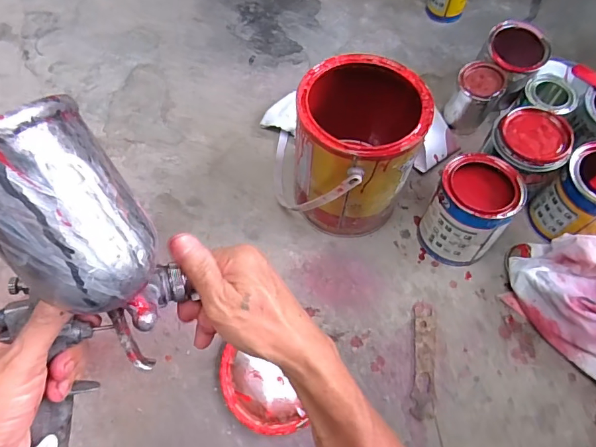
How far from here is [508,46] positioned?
66.6cm

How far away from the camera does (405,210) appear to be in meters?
0.678

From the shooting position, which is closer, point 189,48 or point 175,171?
point 175,171

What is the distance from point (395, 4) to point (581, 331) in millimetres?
663

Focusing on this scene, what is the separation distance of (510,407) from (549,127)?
0.370 m

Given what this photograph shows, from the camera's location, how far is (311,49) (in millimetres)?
797

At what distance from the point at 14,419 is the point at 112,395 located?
0.345 metres

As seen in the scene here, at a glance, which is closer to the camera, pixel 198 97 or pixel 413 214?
pixel 413 214

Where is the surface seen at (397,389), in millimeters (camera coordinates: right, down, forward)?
(133, 220, 573)

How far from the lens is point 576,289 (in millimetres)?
549

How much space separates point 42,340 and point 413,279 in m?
0.476

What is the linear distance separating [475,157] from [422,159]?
123 millimetres

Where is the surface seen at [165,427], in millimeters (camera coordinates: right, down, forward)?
(-176, 270, 570)

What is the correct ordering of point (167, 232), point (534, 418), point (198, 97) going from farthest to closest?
point (198, 97) > point (167, 232) > point (534, 418)

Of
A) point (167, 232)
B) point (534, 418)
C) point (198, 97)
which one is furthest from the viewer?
point (198, 97)

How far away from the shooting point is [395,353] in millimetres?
586

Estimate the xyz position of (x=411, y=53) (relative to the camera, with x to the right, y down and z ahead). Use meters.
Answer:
(0.210, -0.313, 0.784)

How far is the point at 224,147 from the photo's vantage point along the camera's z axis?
723 mm

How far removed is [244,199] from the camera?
0.679m

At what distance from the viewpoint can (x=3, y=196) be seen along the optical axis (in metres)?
0.201

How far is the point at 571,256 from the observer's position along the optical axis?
0.574m

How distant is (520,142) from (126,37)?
2.391 ft
